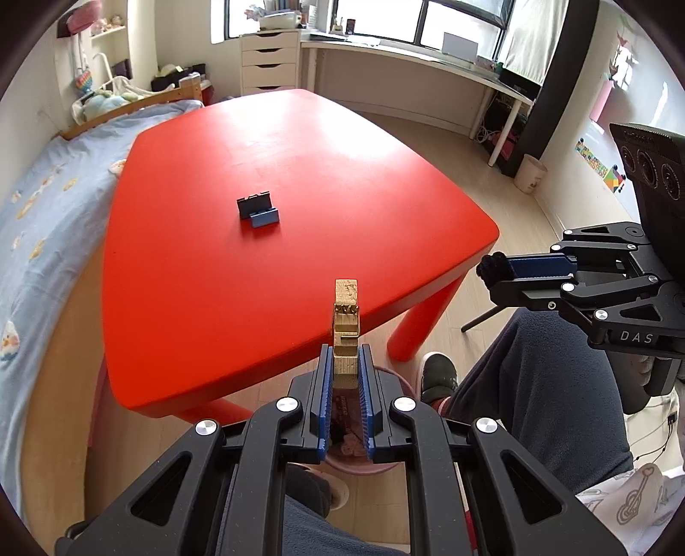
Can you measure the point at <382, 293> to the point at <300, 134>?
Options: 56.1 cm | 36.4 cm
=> 36.4 cm
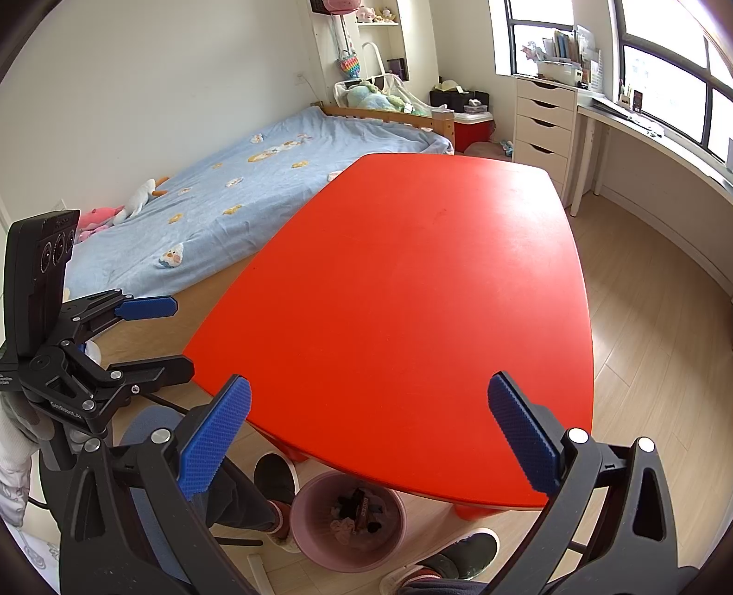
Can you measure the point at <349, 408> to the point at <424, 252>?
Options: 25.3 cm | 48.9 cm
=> 25.3 cm
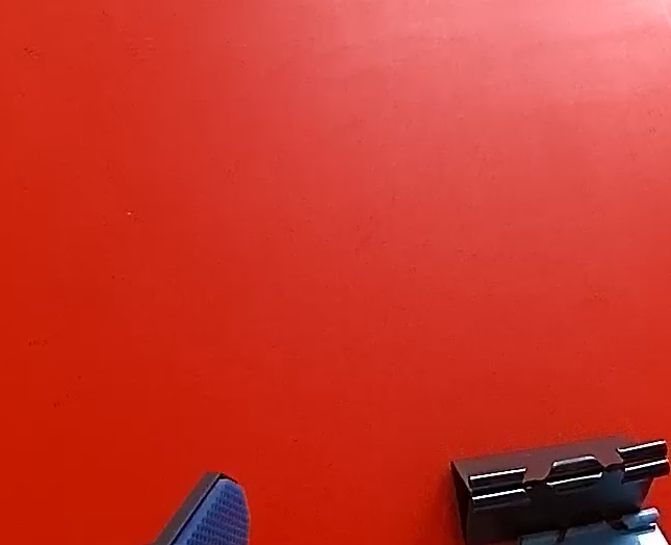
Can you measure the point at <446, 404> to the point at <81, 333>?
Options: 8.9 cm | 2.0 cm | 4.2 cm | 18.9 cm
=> 8.9 cm
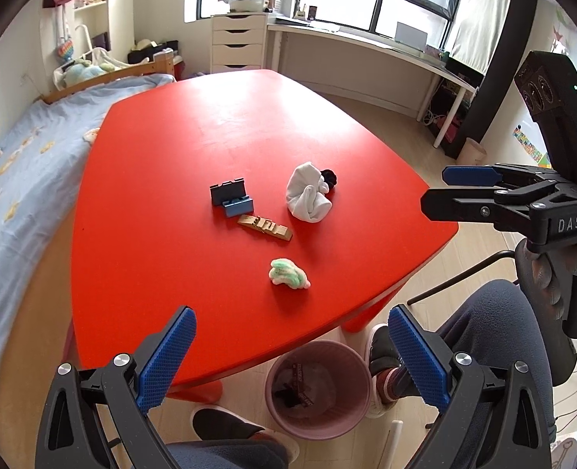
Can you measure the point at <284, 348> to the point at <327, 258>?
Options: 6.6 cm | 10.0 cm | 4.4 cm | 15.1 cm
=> 10.0 cm
